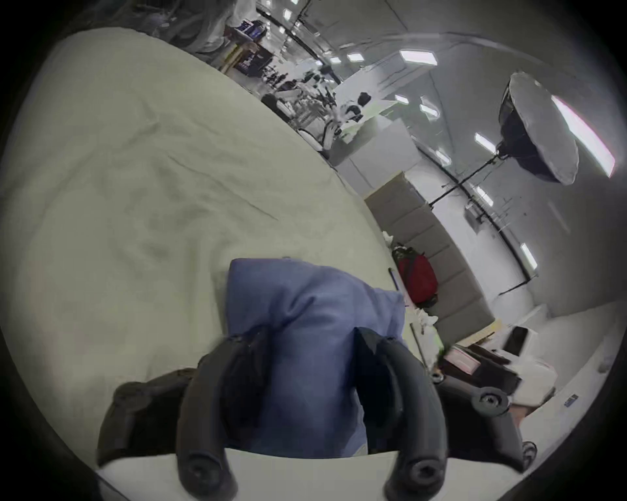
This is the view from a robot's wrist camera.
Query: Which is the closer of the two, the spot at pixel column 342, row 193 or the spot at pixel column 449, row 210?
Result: the spot at pixel column 342, row 193
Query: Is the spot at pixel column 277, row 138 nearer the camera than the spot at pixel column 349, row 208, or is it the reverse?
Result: the spot at pixel column 277, row 138
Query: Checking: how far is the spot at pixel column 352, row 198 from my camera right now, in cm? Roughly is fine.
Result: about 91 centimetres
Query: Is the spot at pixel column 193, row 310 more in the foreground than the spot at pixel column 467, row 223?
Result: yes
